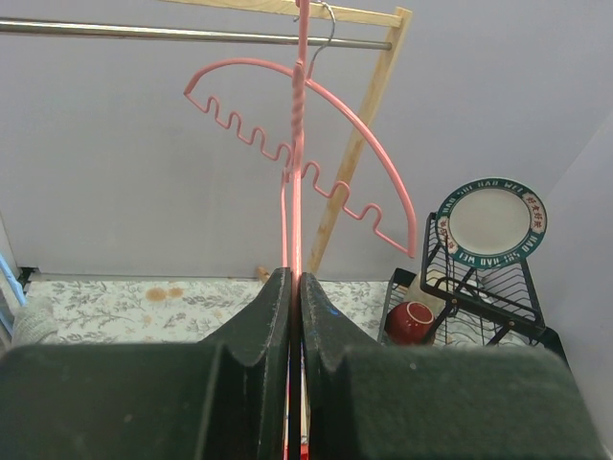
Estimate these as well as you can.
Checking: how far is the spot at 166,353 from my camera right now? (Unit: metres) The camera is 0.033 m from the spot at 166,353.
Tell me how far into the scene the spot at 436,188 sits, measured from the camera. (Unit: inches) The spot at 436,188 sits about 34.0 in away.
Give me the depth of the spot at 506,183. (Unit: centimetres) 69.5 cm from the camera.
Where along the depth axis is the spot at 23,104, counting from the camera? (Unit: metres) I'd say 0.587 m.
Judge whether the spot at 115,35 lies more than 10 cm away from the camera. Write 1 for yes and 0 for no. 1
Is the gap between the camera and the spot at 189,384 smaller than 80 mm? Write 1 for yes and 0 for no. 1
